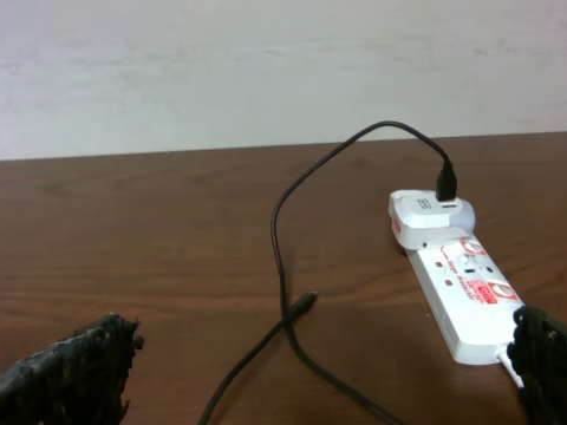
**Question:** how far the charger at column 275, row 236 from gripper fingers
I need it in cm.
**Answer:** The gap is 31.5 cm.

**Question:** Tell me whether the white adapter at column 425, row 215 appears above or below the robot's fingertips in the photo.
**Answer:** The white adapter at column 425, row 215 appears above the robot's fingertips in the photo.

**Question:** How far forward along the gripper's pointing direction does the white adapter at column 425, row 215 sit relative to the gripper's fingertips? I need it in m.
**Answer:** Something like 0.231 m.

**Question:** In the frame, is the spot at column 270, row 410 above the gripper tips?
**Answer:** No.

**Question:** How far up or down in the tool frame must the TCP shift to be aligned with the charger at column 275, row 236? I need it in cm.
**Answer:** For the arm to point straight at the charger at column 275, row 236, its up/down shift in the gripper's own frame is 12.3 cm down.

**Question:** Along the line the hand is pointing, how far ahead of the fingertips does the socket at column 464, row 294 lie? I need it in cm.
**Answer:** Roughly 16.9 cm.

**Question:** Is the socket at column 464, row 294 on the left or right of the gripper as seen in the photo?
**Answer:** The answer is right.

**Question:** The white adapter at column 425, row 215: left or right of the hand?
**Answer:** Right, no doubt.

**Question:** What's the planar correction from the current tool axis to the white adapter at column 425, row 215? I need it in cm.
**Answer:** The gripper should go 9.6 cm right and 7.1 cm down.

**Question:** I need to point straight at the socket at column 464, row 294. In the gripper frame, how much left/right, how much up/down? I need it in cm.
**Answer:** To center the socket at column 464, row 294 on the tool axis, the gripper moves 11.5 cm right and 10.9 cm down.

